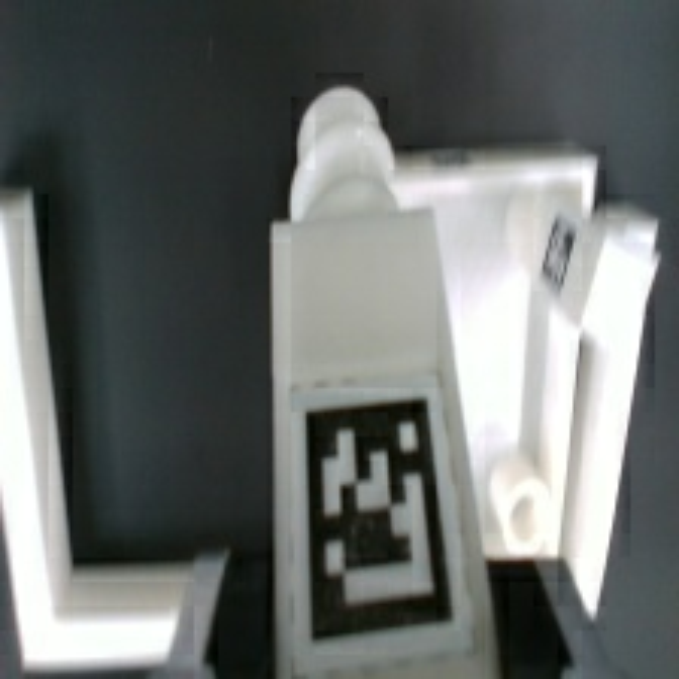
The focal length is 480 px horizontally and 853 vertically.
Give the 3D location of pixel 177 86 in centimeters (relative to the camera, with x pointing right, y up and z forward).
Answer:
(-9.5, 7.9, 27.3)

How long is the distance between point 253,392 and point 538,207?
0.198m

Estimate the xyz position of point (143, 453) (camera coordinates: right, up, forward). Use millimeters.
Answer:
(-133, -45, 320)

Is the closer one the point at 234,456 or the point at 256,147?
the point at 256,147

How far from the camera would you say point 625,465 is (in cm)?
36.8

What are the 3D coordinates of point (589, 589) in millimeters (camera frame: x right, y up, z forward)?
(180, -105, 352)

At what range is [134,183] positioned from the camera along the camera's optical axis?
0.282 metres

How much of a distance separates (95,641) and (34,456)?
83mm

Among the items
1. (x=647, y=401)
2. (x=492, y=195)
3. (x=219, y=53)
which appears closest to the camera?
(x=219, y=53)

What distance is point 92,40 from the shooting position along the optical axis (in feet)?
0.863

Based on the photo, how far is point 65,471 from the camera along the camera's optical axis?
1.033 ft

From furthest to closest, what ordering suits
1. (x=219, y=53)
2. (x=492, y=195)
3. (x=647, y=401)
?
(x=647, y=401) > (x=492, y=195) > (x=219, y=53)

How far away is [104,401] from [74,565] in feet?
0.247

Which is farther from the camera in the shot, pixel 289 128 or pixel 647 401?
pixel 647 401

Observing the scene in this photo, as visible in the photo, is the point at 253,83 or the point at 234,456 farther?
the point at 234,456

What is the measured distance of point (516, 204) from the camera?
1.009ft

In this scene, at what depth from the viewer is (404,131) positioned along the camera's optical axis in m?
0.294

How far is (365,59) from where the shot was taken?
0.924 ft

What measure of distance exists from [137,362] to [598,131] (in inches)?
12.04

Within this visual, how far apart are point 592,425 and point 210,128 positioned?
0.271 metres

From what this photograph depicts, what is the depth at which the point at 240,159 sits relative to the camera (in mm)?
286

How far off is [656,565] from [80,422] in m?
0.441

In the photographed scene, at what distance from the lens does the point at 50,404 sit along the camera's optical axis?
0.294 m
